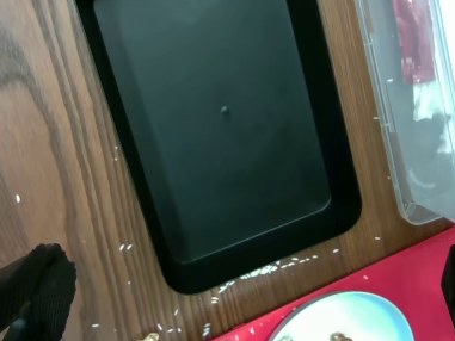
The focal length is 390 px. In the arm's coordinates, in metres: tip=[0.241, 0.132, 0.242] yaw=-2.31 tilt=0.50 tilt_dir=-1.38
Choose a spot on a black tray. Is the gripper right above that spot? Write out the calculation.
Black tray: at (198, 10)
Where the gripper would land: (165, 149)
Error right in the image ≈ 0.030 m
Error up in the image ≈ 0.123 m
Image right, in the arm's axes = (cos(yaw), sin(yaw)) = (cos(-2.31), sin(-2.31)) = (-0.674, -0.739)
Image up, in the arm's axes = (-sin(yaw), cos(yaw)) = (0.739, -0.674)
Move = error right * image right + error up * image up = 0.030 * (-0.674, -0.739) + 0.123 * (0.739, -0.674) = (0.071, -0.105) m
New position = tip + move = (0.241, 0.132) + (0.071, -0.105) = (0.312, 0.027) m
Length of the move = sqrt(0.071^2 + (-0.105)^2) = 0.127 m
Lined up (within 0.02 m)? 0.127 >= 0.02, so no
